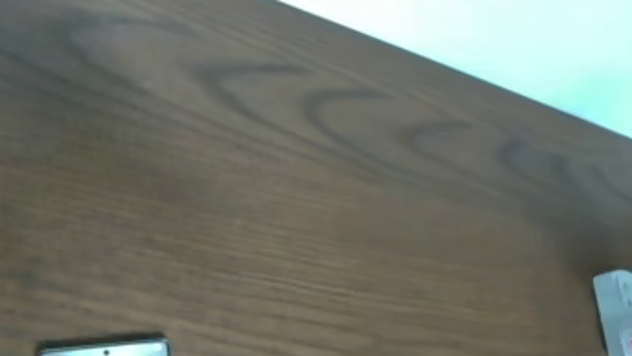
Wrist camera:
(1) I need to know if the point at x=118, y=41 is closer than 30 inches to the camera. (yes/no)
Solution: yes
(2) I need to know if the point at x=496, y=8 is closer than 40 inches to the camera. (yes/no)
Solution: yes
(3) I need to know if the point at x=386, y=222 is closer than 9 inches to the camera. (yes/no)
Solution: no
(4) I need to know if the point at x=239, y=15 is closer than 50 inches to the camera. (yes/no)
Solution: yes
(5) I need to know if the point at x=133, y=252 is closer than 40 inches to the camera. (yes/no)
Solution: yes
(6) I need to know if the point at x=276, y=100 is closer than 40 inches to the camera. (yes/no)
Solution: yes
